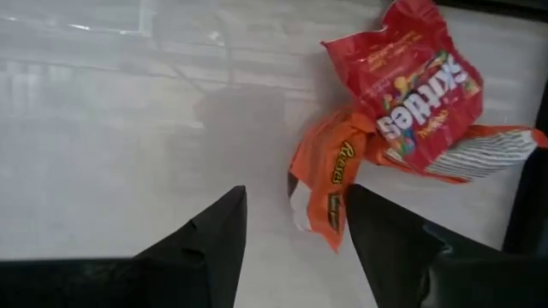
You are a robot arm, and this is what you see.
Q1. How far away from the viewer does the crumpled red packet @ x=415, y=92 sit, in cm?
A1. 12.5 centimetres.

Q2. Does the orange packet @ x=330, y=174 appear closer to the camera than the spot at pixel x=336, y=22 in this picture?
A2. Yes.

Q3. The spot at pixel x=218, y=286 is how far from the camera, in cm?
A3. 6.9 centimetres.

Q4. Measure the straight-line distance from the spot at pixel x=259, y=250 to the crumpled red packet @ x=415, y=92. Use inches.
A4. 4.5 inches.

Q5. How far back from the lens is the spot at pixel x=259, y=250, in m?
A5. 0.157 metres.

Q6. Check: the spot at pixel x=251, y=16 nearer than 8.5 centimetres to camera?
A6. No.

